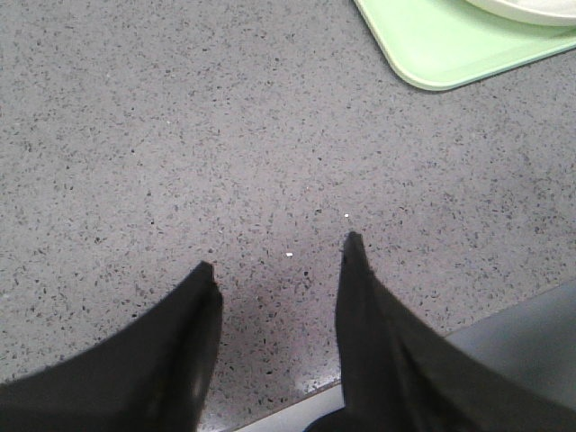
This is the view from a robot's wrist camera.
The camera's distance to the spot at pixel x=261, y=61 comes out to 327 millimeters.
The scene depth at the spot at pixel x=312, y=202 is 289 millimeters.
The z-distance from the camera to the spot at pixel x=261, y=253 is 274 millimeters.
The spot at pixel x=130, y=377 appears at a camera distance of 66 millimeters.
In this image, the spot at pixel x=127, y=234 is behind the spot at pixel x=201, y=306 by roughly 177 millimeters.
